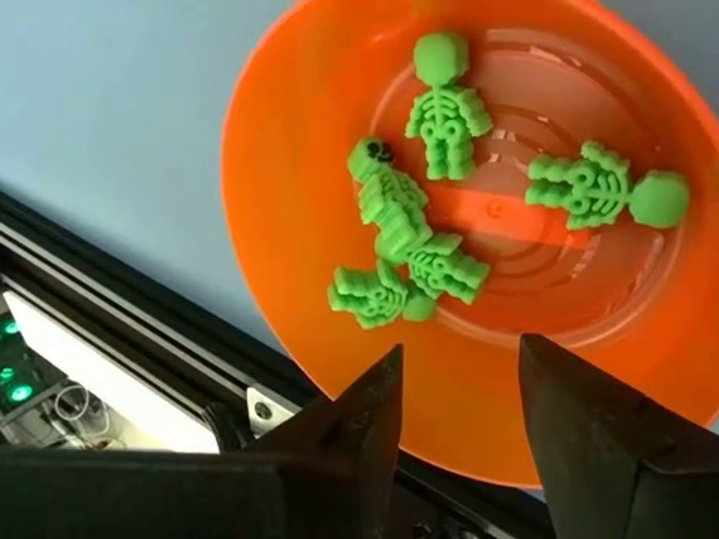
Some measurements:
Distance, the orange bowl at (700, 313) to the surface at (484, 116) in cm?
6.6cm
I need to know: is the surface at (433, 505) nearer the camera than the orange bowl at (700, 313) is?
Nope
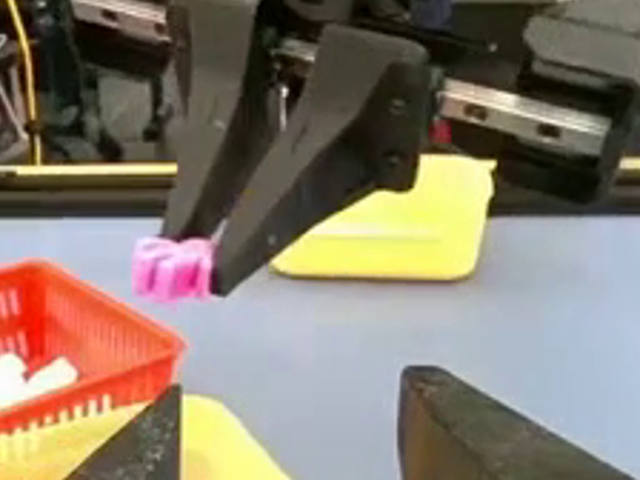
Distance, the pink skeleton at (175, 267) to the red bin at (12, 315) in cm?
30.5cm
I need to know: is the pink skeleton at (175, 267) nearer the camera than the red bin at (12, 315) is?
Yep
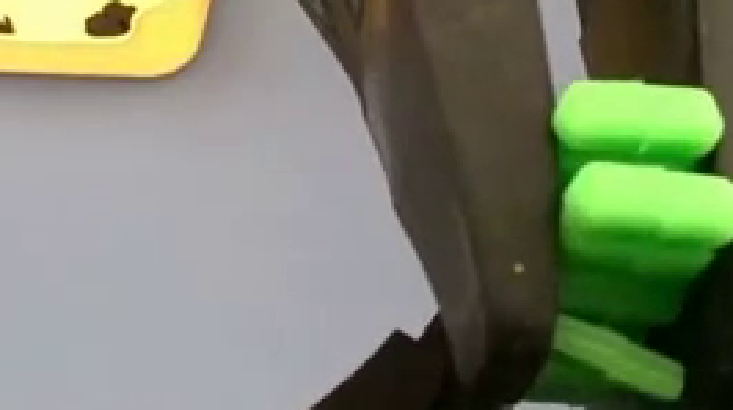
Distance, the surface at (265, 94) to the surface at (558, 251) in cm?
38.3cm
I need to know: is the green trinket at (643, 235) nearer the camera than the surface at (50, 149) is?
Yep
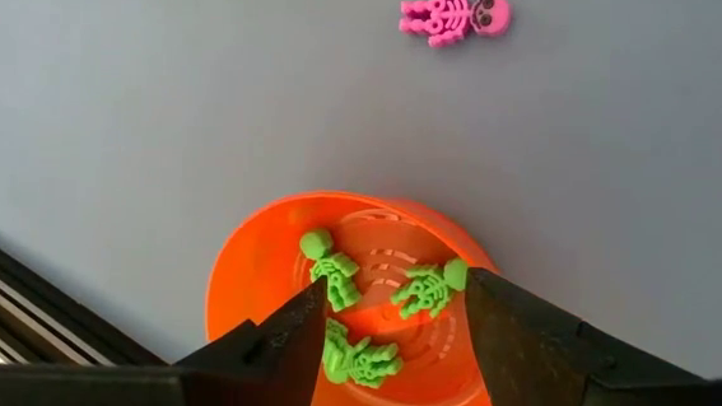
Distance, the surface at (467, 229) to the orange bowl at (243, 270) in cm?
8.7cm
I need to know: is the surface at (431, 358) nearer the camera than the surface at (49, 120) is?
Yep
